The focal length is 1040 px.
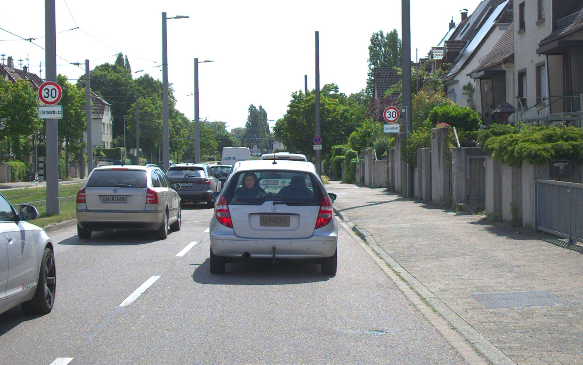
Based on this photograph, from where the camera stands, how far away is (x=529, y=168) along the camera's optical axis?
21.2 m

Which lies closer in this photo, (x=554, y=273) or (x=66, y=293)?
(x=66, y=293)

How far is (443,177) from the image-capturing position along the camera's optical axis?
33.4 meters

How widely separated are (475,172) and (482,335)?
18.8 m

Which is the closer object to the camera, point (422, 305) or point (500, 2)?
point (422, 305)

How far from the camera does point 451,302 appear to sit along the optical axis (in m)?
11.5

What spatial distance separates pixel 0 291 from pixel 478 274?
24.6ft

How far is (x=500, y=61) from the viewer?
46388 mm

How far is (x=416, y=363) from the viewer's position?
8.06 meters

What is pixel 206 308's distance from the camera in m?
11.0

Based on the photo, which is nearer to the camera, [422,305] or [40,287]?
[40,287]

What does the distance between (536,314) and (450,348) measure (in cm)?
192

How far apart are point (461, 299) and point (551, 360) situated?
3.71 meters

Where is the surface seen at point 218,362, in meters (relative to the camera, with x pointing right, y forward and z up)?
(-0.55, 7.98, -1.40)

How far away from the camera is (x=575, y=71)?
33828mm

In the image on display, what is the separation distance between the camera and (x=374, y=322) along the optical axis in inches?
400

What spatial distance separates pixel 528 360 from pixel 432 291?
447 centimetres

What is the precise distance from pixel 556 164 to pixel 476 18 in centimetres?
5917

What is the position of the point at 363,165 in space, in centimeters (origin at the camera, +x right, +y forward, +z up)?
(488, 6900, 87)

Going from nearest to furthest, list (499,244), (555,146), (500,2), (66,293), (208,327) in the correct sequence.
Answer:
1. (208,327)
2. (66,293)
3. (499,244)
4. (555,146)
5. (500,2)

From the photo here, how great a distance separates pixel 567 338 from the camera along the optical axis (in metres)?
9.06

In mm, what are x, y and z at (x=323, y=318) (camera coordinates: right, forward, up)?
(344, 10473, -1391)

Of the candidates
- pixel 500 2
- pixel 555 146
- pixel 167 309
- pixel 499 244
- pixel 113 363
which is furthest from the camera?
pixel 500 2
